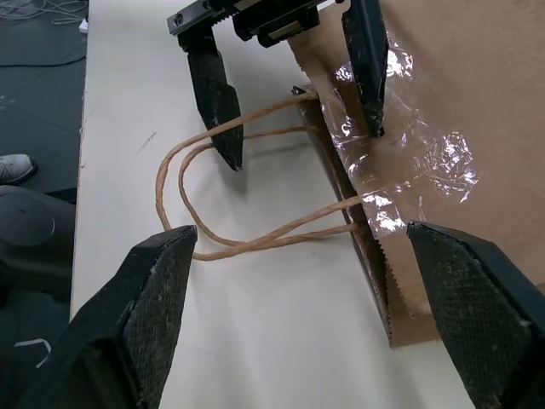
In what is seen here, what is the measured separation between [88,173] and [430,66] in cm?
20.1

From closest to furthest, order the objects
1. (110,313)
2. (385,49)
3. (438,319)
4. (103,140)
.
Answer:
(110,313), (438,319), (385,49), (103,140)

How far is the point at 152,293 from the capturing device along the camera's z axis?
0.068 m

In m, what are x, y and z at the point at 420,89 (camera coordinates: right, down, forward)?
(0.076, -0.059, 0.168)

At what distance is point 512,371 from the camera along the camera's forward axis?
0.061 metres

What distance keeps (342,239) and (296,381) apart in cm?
7.6

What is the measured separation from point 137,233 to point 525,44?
0.215m

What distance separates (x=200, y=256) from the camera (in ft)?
0.576

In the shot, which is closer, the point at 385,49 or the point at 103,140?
the point at 385,49

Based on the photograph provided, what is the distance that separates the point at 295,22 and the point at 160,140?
4.29 inches

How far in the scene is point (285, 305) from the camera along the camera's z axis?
0.550 feet

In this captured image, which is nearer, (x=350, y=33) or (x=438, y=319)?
(x=438, y=319)

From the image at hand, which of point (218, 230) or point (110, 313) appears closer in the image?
point (110, 313)

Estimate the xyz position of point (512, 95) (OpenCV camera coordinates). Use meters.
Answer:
(0.112, -0.051, 0.153)

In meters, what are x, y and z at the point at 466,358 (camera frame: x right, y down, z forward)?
(0.044, 0.034, 0.074)

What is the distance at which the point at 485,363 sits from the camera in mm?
67

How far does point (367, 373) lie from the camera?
155 mm

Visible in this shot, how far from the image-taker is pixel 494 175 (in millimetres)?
144

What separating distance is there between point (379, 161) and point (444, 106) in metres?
0.042

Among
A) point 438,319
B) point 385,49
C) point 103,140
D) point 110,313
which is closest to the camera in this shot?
point 110,313

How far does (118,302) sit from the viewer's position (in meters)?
0.062

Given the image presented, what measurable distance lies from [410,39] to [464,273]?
14.8 cm

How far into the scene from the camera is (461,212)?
14.3cm
